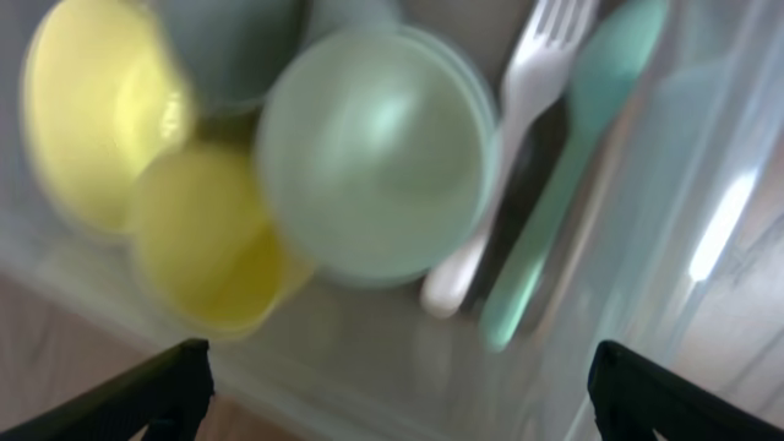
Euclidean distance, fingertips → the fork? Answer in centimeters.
Approximately 16 centimetres.
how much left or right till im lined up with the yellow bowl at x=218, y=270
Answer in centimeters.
Left: 7 centimetres.
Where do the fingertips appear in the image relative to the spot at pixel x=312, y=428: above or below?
Above.
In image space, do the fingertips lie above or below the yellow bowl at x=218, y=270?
Below.
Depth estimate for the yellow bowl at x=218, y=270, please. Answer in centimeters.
Approximately 17 centimetres.
